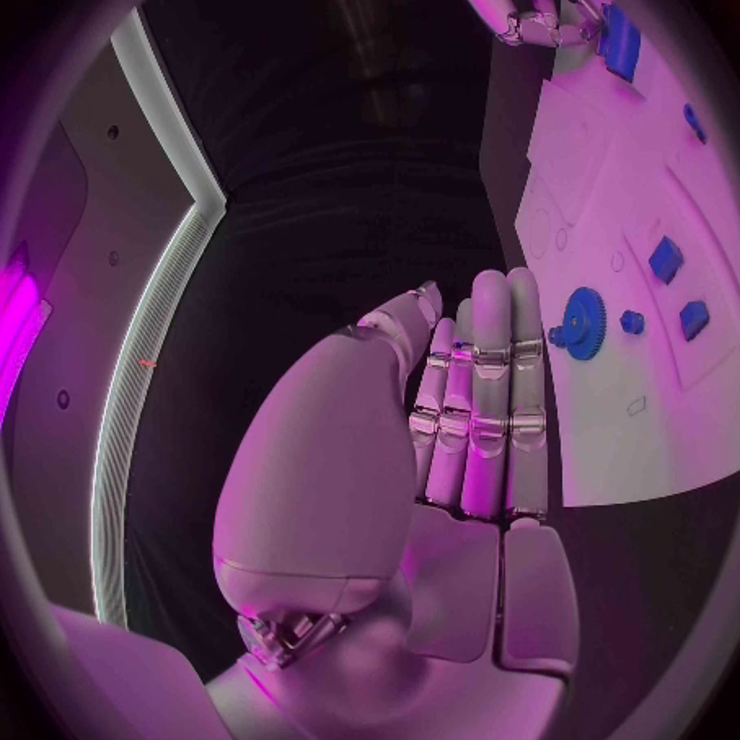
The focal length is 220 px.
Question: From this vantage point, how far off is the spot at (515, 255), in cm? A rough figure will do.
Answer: 34

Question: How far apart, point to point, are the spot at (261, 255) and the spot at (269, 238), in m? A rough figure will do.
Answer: 0.09

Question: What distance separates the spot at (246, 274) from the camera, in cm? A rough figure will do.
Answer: 103

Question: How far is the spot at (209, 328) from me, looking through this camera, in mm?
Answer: 1001

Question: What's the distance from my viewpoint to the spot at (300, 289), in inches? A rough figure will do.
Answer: 36

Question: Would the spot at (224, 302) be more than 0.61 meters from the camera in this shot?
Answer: Yes

